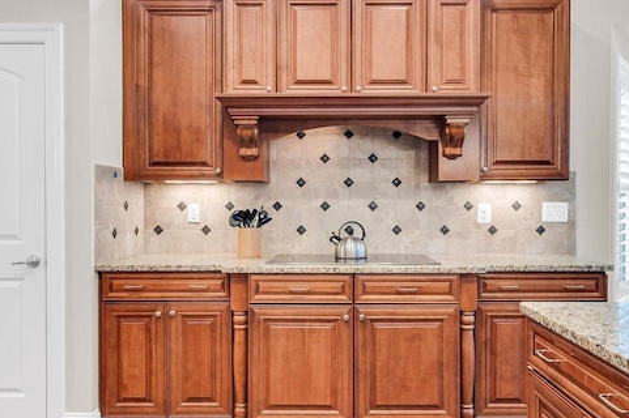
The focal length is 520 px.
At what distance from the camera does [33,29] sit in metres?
2.79

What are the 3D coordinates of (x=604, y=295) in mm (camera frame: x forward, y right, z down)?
(2782, 1568, 469)

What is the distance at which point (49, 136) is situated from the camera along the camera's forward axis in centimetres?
279

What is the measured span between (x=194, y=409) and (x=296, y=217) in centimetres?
130

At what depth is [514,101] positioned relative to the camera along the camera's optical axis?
3.04m

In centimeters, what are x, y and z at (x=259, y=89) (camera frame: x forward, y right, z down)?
(302, -31, -69)

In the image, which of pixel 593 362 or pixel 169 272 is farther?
pixel 169 272

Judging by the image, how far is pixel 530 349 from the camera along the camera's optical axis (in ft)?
5.46

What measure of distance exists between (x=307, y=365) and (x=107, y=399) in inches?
43.2

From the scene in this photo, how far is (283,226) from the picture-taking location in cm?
343

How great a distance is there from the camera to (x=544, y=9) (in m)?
3.04

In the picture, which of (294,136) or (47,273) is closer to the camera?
(47,273)

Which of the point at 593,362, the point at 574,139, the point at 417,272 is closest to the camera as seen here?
the point at 593,362

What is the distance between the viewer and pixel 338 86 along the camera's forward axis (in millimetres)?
2997

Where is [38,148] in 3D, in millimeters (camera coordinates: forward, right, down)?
(2796, -1448, -319)

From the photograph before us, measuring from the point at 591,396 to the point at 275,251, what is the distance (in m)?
2.35

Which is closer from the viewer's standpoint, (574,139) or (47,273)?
(47,273)

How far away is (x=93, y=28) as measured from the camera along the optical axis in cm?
283

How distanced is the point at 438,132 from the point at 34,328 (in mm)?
2475

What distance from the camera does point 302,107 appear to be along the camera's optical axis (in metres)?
2.99

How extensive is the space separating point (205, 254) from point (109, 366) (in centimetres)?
91

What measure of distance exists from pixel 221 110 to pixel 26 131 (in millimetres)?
1025

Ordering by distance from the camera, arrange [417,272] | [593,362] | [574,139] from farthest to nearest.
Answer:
[574,139] > [417,272] > [593,362]
